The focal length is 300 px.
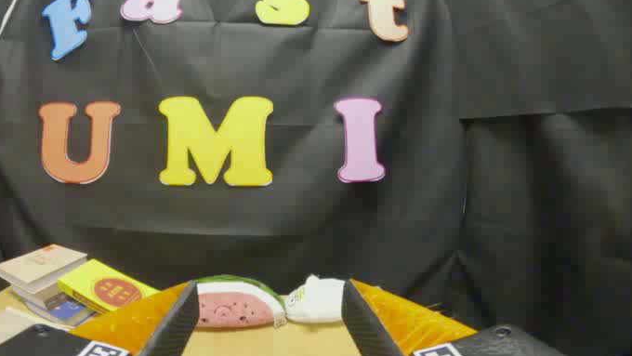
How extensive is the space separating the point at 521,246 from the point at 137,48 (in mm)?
1440

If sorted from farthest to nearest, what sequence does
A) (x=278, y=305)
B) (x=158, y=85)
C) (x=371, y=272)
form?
(x=371, y=272) > (x=158, y=85) > (x=278, y=305)

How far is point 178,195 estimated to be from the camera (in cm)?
84.0

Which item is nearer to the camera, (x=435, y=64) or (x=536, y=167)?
(x=536, y=167)

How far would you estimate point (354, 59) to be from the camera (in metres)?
0.933

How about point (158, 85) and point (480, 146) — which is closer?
point (158, 85)

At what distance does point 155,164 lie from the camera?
0.817 m

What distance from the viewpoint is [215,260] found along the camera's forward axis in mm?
874

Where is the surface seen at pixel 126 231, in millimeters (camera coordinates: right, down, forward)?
(-586, 212, 796)

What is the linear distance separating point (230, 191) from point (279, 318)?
1.483ft

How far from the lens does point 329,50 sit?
2.984 ft

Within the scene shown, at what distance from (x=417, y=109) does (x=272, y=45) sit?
22.09 inches

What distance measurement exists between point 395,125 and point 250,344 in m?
0.855

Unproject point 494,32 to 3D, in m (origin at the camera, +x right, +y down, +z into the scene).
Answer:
(0.657, -0.557, 0.789)

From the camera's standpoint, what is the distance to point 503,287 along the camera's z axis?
79.2 centimetres

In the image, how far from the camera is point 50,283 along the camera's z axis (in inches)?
18.39

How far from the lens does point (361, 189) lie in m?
0.977

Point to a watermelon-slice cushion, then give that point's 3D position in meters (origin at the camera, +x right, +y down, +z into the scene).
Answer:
(236, 303), at (-0.172, 0.336, 0.615)
